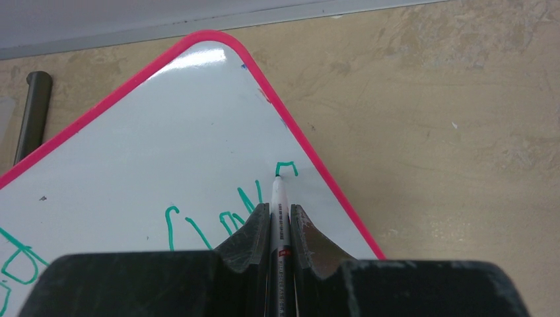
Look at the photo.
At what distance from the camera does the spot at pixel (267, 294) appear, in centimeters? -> 9.7
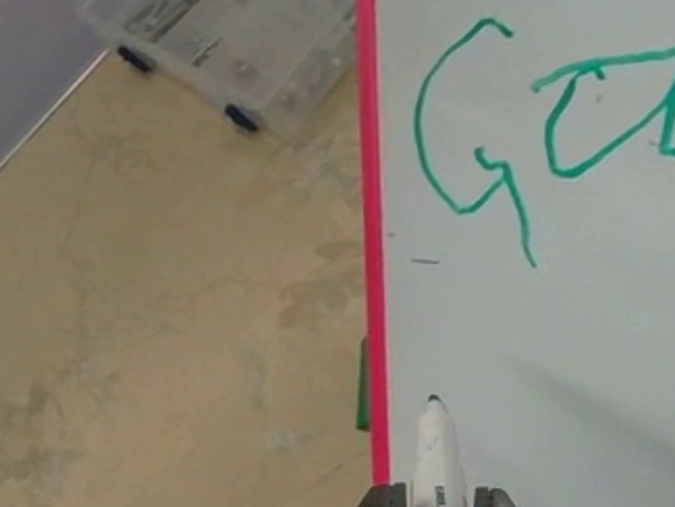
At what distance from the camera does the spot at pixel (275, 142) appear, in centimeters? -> 50.6
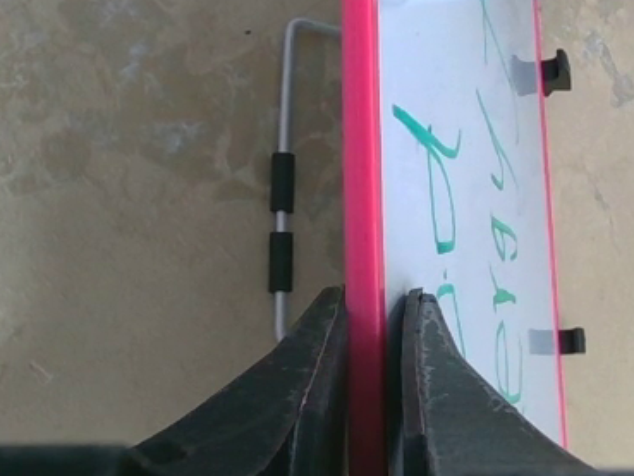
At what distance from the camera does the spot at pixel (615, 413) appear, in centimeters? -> 42.3
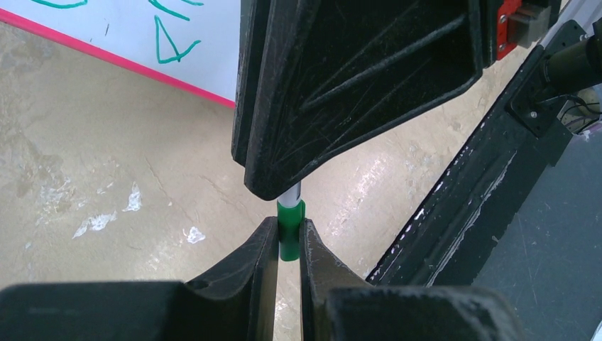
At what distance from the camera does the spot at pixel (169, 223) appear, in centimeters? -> 31.2
